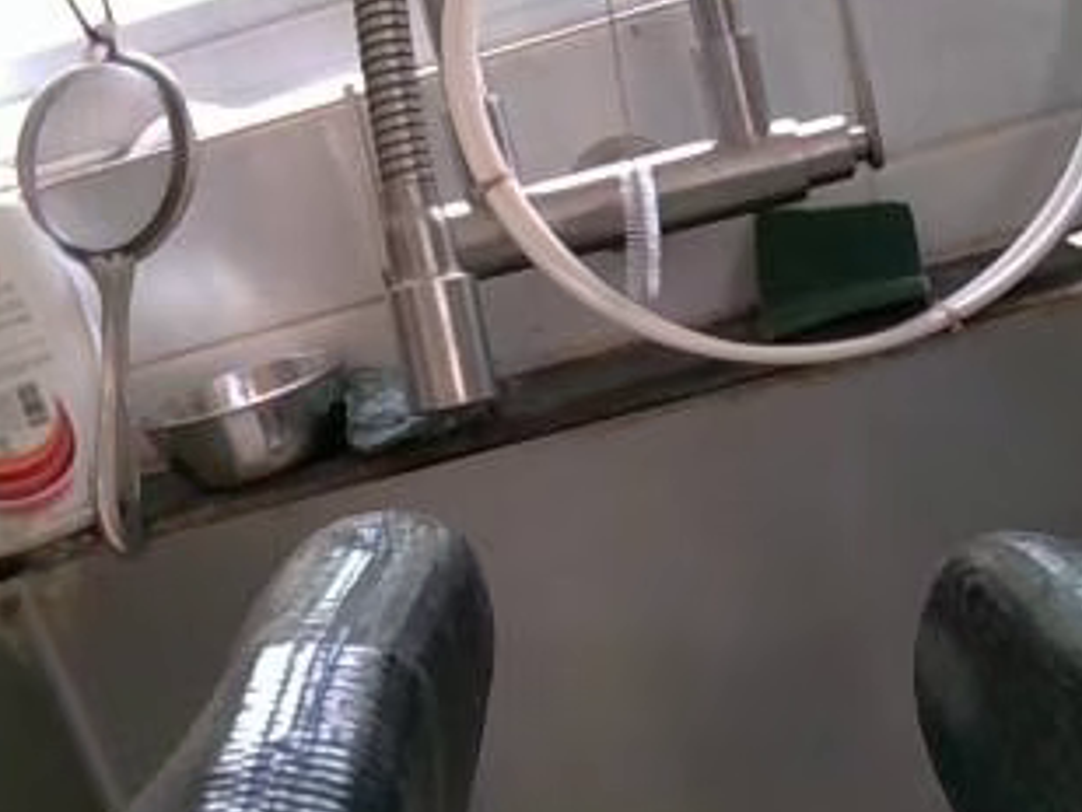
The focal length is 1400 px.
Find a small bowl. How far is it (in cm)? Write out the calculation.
Location: (250, 421)
Edges: (166, 452), (339, 394)
Size in the image = √((339 - 166)² + (452 - 394)²) = 182 px
Physical size ≈ 6.8 cm
Depth = focal length · physical size / size in the image = 1400 · 6.8 / 182 = 52.3 cm
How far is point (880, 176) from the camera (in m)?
0.536
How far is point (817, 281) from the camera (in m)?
0.523
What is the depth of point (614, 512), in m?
0.518
